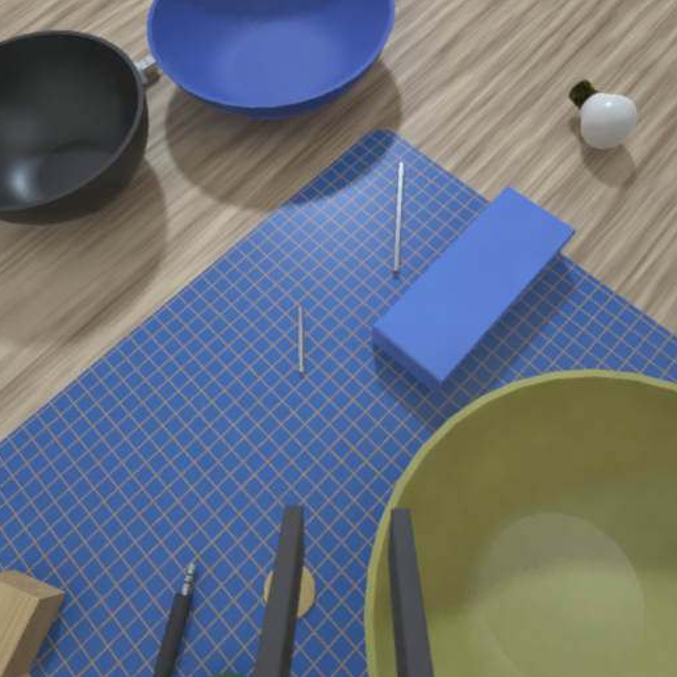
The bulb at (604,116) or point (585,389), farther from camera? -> Looks like the bulb at (604,116).
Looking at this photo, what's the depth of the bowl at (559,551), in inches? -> Depth: 9 inches.
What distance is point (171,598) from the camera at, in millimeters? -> It's 223 millimeters away.
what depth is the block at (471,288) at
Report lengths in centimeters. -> About 25 centimeters.
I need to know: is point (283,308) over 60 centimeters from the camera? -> nope
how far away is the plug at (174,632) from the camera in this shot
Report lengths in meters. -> 0.21 meters, roughly.
